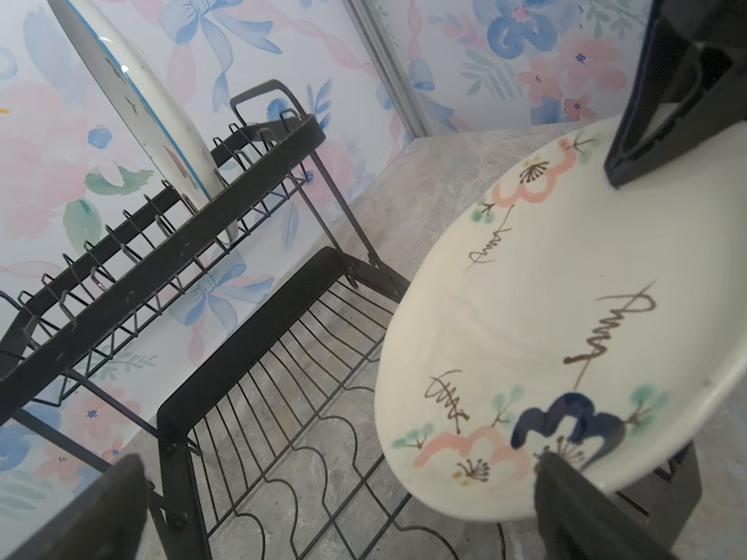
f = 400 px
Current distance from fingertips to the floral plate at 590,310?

13.1 cm.

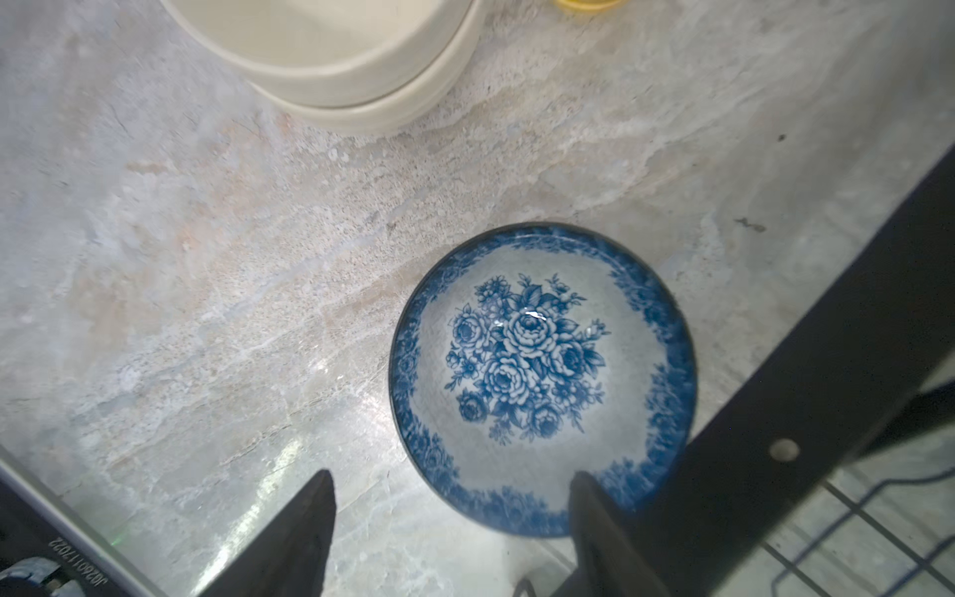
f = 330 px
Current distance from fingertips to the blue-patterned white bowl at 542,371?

9.7 cm.

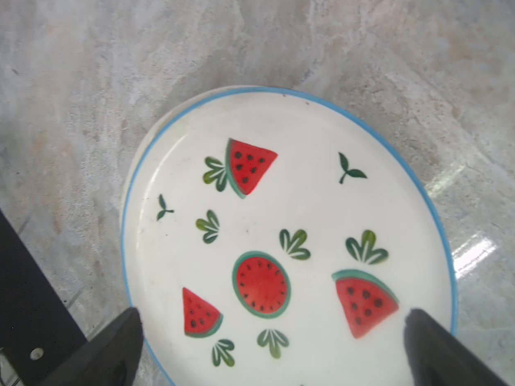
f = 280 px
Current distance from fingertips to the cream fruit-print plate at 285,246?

7.6 cm.

